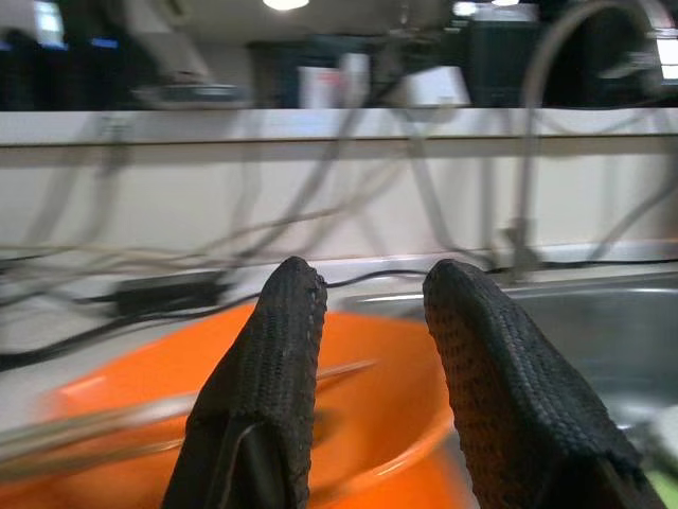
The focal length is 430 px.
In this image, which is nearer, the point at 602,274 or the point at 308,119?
the point at 308,119

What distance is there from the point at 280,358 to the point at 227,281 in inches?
19.60

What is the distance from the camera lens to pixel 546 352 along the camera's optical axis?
0.220 feet

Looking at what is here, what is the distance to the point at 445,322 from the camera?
0.090 metres

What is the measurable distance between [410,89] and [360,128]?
3.03 inches

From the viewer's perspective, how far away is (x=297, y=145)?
54.5 centimetres

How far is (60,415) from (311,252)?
414 mm

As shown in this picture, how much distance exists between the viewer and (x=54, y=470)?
158mm

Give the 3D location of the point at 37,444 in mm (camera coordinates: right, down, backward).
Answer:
(-112, 70, -153)

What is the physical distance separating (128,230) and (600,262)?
0.674 m

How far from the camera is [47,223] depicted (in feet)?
1.700

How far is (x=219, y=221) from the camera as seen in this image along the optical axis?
1.800 feet

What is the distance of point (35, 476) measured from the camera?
0.156 meters

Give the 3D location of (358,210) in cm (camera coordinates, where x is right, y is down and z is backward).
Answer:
(1.8, -5.8, -58.9)

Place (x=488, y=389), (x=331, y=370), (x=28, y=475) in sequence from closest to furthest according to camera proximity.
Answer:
(x=488, y=389), (x=28, y=475), (x=331, y=370)

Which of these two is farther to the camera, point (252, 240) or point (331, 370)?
point (252, 240)

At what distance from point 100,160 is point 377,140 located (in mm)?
350

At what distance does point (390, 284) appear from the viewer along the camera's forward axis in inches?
22.90

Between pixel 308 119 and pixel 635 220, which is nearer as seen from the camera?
pixel 308 119

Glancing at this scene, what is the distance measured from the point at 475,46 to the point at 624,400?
0.546 m

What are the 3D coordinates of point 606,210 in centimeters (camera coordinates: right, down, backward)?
(40.3, -6.5, -65.6)

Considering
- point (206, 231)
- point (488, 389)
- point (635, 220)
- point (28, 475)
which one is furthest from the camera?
point (635, 220)

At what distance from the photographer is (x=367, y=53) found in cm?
57.8
